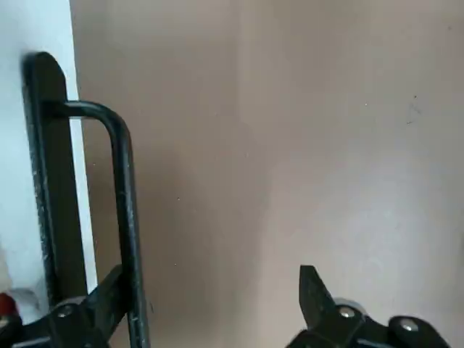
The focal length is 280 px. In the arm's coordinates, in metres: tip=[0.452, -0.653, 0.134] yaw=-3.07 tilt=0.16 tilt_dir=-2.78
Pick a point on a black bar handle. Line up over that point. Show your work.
Black bar handle: at (80, 109)
Going straight down, the gripper lands at: (207, 218)
Offset right in the picture ≈ -0.060 m
Offset up in the picture ≈ 0.084 m
Picture right, in the arm's axes = (cos(yaw), sin(yaw)) = (cos(-3.07), sin(-3.07)) = (-0.997, -0.072)
Picture up, in the arm's axes = (-sin(yaw), cos(yaw)) = (0.072, -0.997)
Move = offset right × picture right + offset up × picture up = -0.060 × (-0.997, -0.072) + 0.084 × (0.072, -0.997) = (0.066, -0.079) m
New position = tip + move = (0.452, -0.653) + (0.066, -0.079) = (0.518, -0.732) m
Length of the move = √(0.066² + (-0.079)²) = 0.103 m
Already lined up (within 0.02 m)? 0.103 ≥ 0.02, so no
